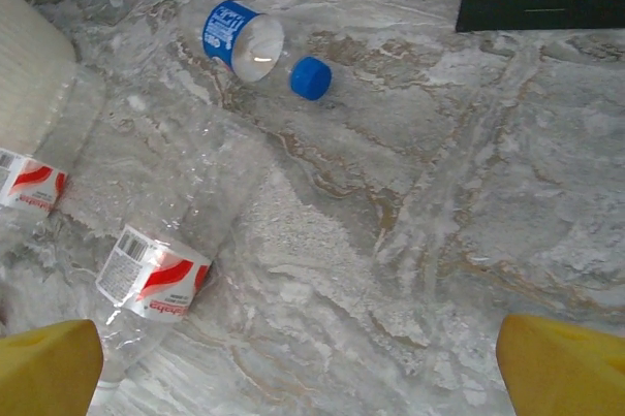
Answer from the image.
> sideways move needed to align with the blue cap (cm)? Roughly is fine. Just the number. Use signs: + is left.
-1
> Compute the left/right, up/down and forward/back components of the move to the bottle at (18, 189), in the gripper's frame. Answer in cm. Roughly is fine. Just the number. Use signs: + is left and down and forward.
26, 9, 27
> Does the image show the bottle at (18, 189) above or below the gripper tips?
Above
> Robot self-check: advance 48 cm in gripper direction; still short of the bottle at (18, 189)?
Nope
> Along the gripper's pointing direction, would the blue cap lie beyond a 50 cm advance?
Nope
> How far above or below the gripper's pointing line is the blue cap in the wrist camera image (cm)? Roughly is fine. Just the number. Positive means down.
-2
